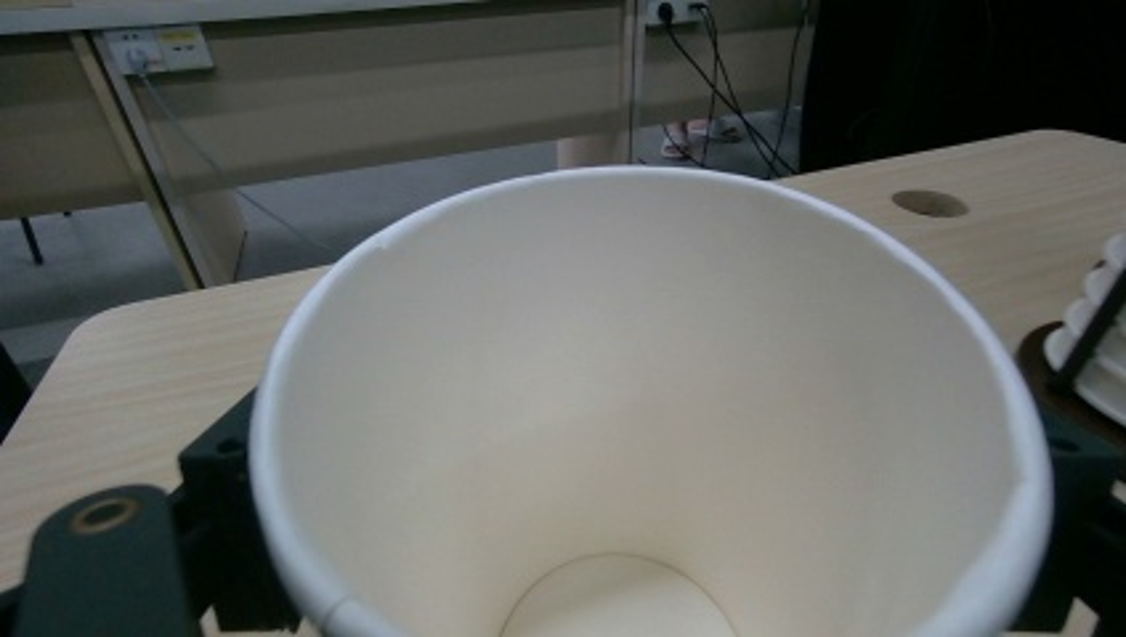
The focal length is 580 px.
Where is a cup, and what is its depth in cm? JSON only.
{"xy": [638, 425], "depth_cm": 14.6}
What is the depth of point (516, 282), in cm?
11.9
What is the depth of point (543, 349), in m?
0.130
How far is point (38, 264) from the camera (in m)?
1.736
